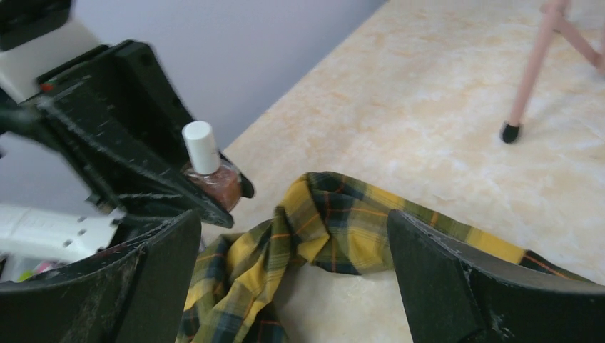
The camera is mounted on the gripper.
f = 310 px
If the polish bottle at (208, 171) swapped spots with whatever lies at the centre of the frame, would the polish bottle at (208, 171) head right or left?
right
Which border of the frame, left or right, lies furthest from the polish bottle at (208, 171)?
right
